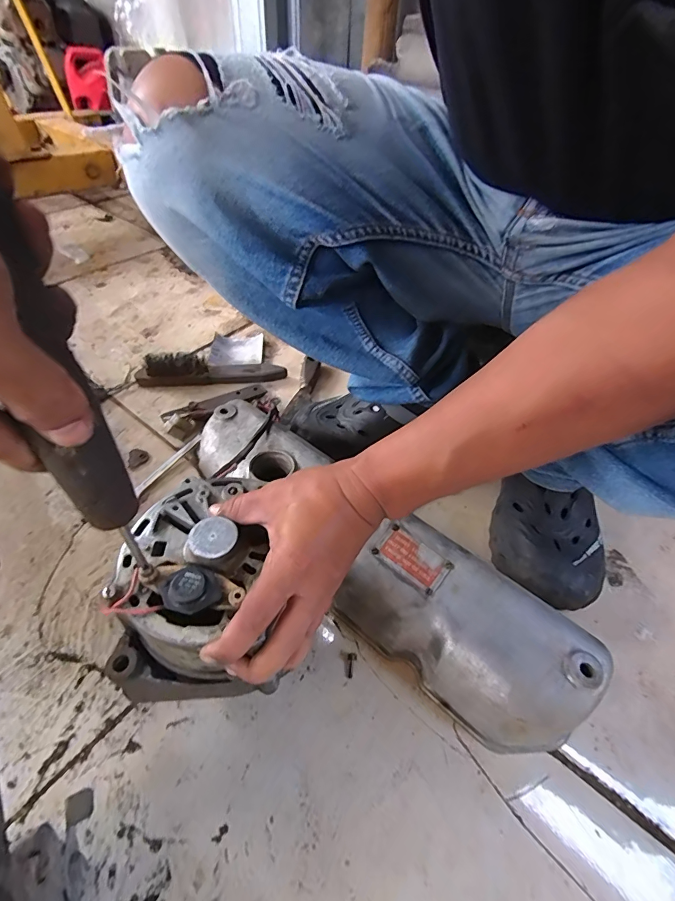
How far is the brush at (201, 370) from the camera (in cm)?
67.2
